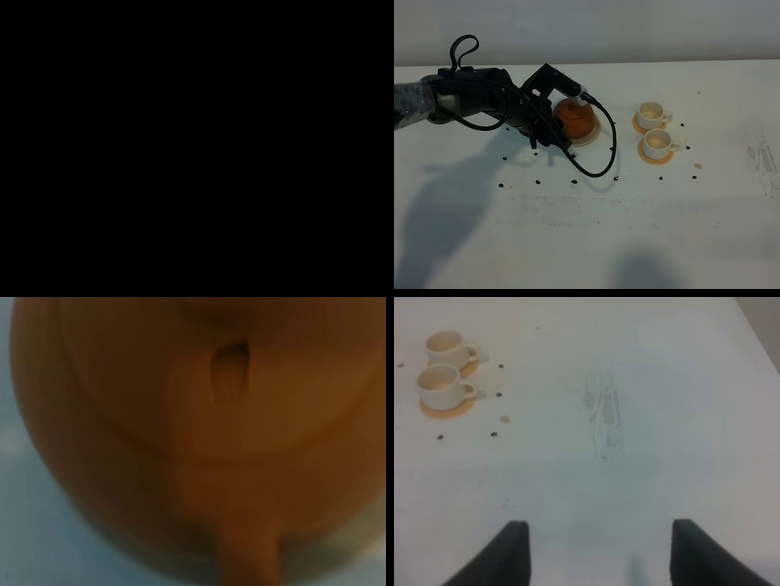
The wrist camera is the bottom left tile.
What distance is the lid at pixel 222,324 from the camera at?
11.0 centimetres

Which of these is closer to the viewer: the spot at pixel 29,491 or the spot at pixel 327,526?
The spot at pixel 327,526

quick q: the loop handle at pixel 252,563 under 20 centimetres from the cam? Answer yes or no.
Yes

How far off is the spot at pixel 131,496 from whoever took this picture?
12.1 centimetres

